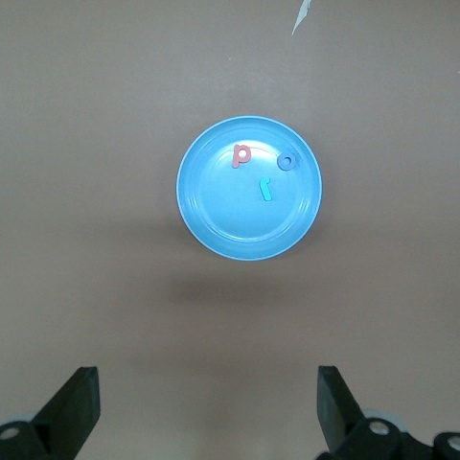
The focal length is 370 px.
From this photo, how wide is the blue plate at x=250, y=177?

Approximately 7.8 inches

Give me the range from the camera to the blue plate at x=250, y=177.

Approximately 20.7 inches

